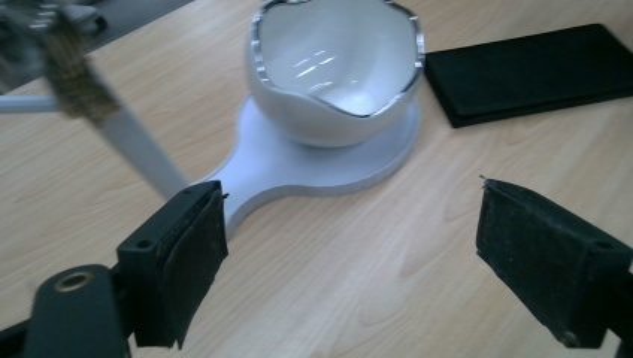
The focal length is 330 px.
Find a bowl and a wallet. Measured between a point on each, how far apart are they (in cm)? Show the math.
Bowl: at (335, 54), depth ≈ 29.0 cm
Wallet: at (563, 69), depth ≈ 30.1 cm
Difference across the image ≈ 21.5 cm
Depth difference = 30.1 − 29.0 = 1.1 cm
Straight-line distance = √(difference across the image² + depth difference²) = √(21.5² + 1.1²) = 21.5 cm
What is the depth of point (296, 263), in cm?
23.7
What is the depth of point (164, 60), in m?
0.40
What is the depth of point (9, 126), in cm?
35.2
